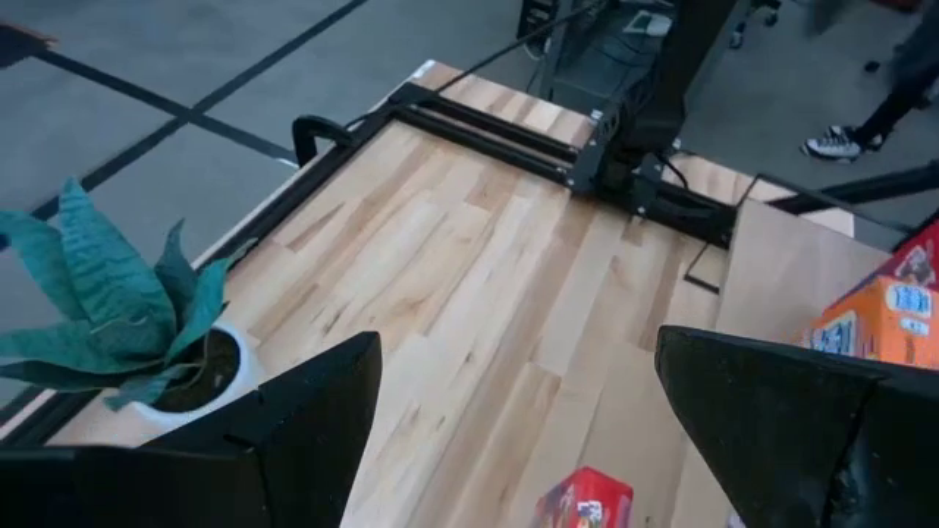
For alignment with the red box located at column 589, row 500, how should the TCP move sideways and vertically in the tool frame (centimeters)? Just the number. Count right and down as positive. (6.9, 21.0)
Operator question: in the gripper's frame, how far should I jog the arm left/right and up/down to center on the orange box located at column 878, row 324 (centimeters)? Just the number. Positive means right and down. (22.4, 6.9)
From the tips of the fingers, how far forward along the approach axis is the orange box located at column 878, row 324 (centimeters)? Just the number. 15.1
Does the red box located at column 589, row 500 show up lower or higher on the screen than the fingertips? lower
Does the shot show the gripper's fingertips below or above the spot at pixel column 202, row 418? above
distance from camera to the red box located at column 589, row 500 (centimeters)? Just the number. 33.1
